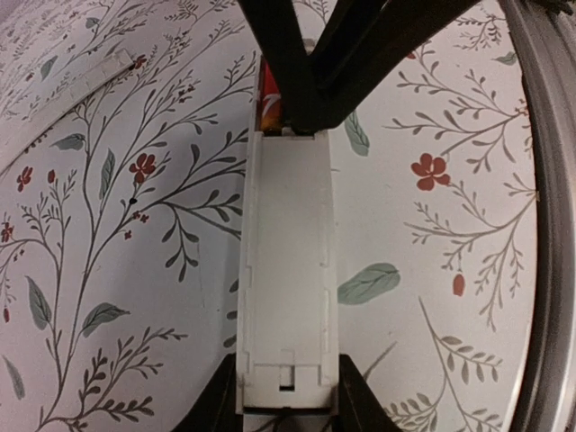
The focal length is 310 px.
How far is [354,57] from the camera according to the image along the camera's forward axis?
7.5cm

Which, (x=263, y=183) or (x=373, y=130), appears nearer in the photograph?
(x=263, y=183)

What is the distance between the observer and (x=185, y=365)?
100 millimetres

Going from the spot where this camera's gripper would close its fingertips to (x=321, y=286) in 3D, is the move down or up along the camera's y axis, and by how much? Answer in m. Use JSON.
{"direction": "up", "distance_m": 0.031}

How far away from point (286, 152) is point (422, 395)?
0.099m

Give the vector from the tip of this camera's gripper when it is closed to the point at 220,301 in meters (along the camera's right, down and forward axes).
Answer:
(-0.025, -0.019, 0.015)

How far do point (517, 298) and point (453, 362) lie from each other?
0.039 metres

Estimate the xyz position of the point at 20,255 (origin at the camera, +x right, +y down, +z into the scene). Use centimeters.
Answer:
(-14.6, 2.4, 12.4)

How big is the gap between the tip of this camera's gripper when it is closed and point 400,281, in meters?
0.051

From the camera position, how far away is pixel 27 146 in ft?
0.501

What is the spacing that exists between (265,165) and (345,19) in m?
0.055

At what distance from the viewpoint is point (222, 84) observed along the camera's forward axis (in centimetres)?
15.1

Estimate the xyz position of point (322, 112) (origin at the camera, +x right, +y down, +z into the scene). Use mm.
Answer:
(11, -31, 91)

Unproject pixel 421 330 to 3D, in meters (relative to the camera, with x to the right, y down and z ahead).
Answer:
(0.049, 0.043, 0.098)

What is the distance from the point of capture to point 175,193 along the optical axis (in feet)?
0.419

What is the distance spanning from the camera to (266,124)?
0.355 ft

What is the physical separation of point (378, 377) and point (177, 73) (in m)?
0.180

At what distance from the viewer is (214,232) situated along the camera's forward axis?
11.9cm

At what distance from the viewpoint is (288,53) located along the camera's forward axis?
7.0 centimetres

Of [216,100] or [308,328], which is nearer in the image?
[308,328]

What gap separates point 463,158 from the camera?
0.403 ft

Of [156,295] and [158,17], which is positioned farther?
[158,17]

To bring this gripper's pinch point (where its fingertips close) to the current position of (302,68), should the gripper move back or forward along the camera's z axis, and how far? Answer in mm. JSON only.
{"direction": "back", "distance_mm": 18}

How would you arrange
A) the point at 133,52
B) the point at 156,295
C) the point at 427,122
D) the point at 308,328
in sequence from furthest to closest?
the point at 133,52 → the point at 427,122 → the point at 156,295 → the point at 308,328

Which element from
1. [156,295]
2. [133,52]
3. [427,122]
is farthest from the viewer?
[133,52]

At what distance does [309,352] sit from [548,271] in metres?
0.113

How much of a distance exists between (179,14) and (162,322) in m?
0.209
